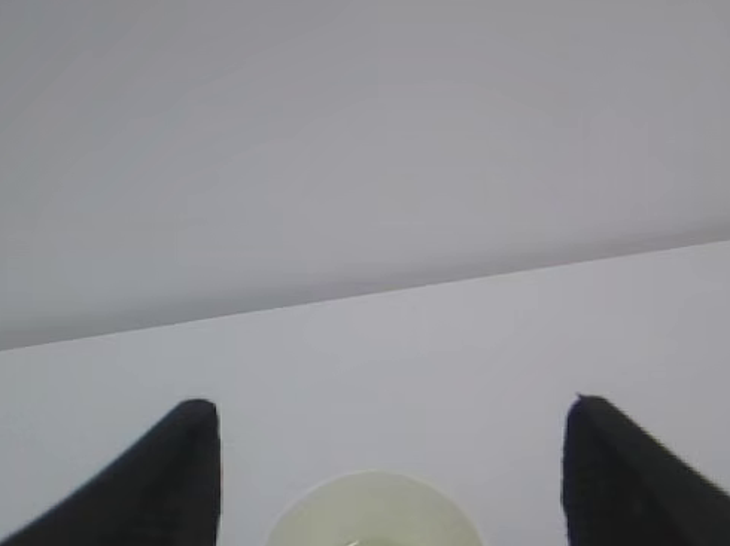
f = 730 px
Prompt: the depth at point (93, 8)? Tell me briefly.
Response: The estimated depth of point (93, 8) from the camera is 34.5 cm.

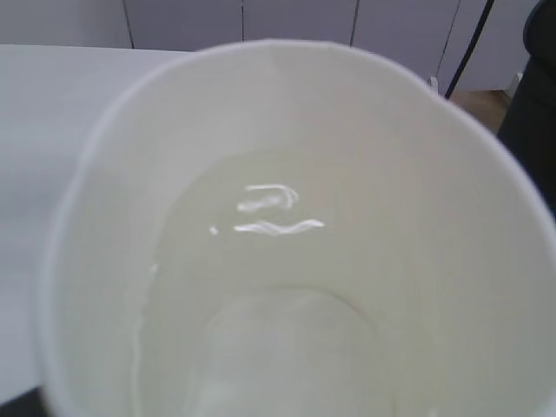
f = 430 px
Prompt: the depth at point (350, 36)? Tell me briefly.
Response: The estimated depth of point (350, 36) from the camera is 159.1 cm.

